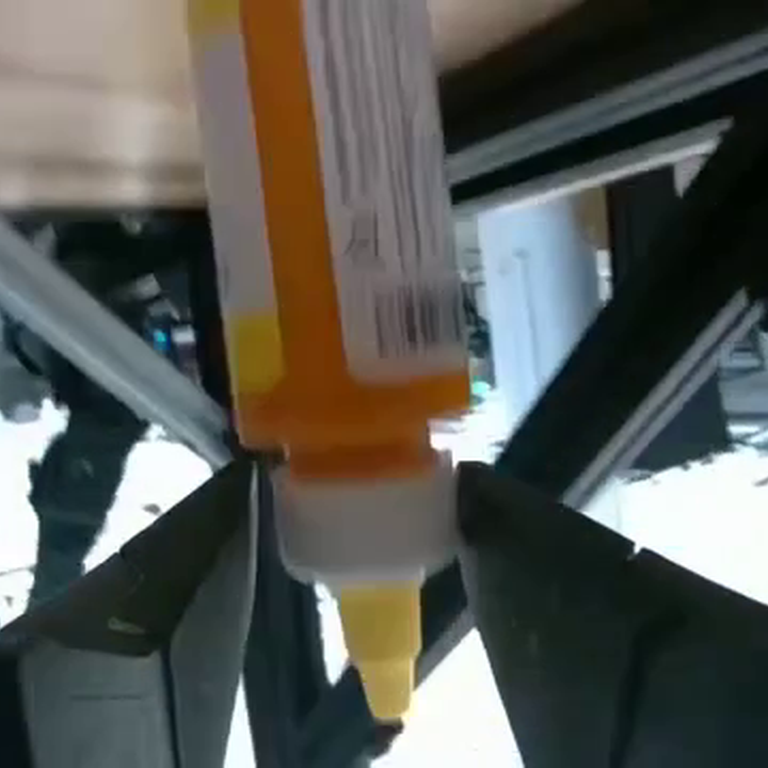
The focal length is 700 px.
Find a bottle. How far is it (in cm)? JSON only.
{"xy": [314, 67], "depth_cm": 8.4}
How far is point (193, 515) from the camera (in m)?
0.08
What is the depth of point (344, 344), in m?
0.09
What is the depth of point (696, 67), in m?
0.13
